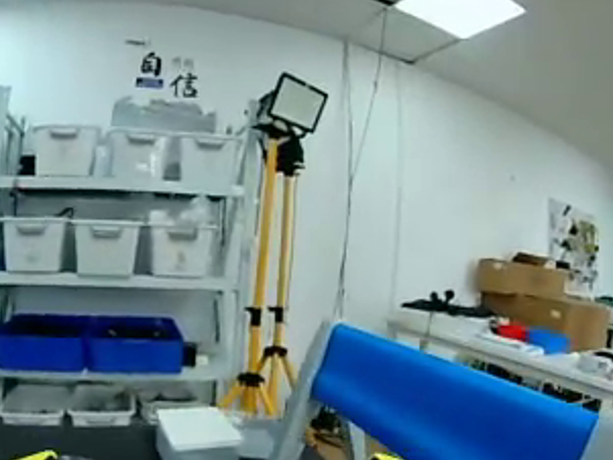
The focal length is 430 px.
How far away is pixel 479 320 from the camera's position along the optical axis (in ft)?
6.936

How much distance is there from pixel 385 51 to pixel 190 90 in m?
1.504

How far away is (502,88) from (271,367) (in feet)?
9.694

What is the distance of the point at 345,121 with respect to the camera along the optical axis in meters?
2.837

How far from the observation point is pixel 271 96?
172.0 centimetres

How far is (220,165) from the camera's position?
189.6 cm

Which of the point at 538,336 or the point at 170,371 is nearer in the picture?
the point at 170,371

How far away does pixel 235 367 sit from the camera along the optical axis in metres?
1.901

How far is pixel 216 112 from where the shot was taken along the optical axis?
2.453 metres

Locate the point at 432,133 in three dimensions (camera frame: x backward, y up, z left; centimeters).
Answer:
(-318.4, 76.3, -98.8)

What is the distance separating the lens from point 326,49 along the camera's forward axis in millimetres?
2817

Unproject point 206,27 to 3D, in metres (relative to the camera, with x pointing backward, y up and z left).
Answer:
(-2.455, 1.299, 0.553)

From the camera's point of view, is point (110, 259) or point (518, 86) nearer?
point (110, 259)

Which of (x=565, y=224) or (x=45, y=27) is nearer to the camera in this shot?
(x=45, y=27)

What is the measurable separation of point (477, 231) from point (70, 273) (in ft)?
9.762

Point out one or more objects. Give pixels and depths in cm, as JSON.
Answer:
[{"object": "white box", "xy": [198, 440], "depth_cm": 52.1}]

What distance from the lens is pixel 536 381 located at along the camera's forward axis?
8.852 feet

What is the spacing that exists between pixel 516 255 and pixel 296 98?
2.669m
